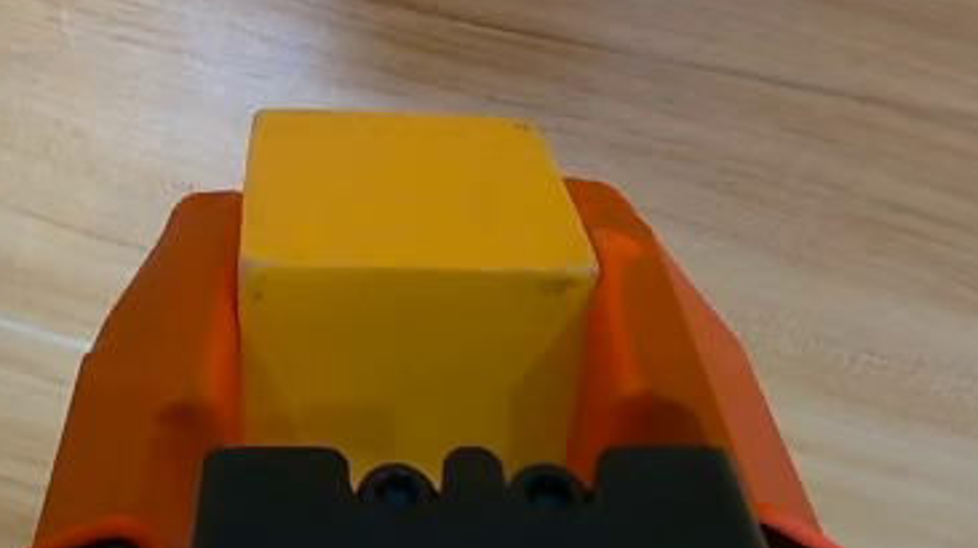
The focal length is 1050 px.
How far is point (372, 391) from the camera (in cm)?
12.2
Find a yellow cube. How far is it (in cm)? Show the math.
Position in the image: (415, 247)
Opposite edges: (238, 292), (585, 304)
Size in pixels = √((585 - 238)² + (304 - 292)²) = 347 px
Actual size ≈ 3.8 cm
Distance from the camera = focal length · actual size / size in pixels = 1050 · 3.8 / 347 = 11.5 cm
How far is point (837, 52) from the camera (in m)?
0.207
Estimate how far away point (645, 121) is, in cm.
21.5
